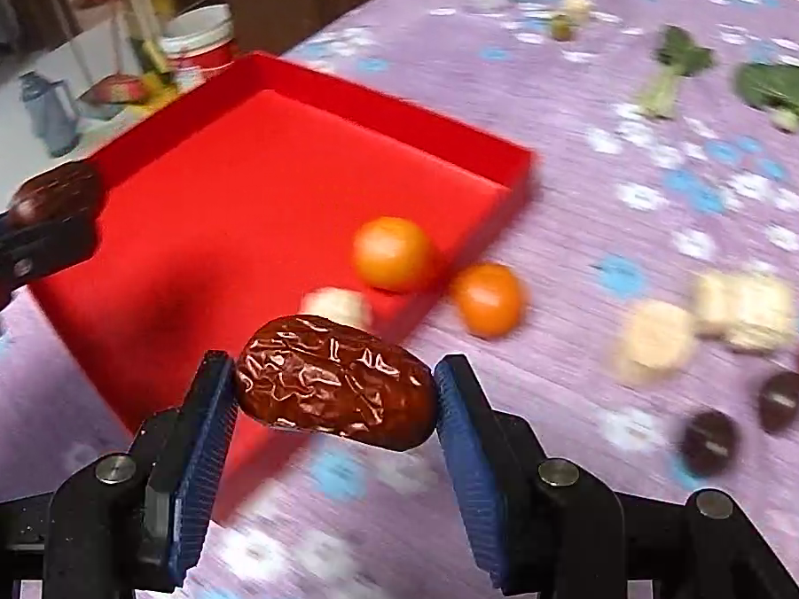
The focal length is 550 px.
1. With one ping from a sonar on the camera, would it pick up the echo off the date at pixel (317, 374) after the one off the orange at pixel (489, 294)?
no
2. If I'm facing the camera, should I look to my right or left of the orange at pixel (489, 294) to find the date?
right
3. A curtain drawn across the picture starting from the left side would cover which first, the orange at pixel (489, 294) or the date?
the date
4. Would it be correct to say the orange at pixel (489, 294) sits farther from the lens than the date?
yes
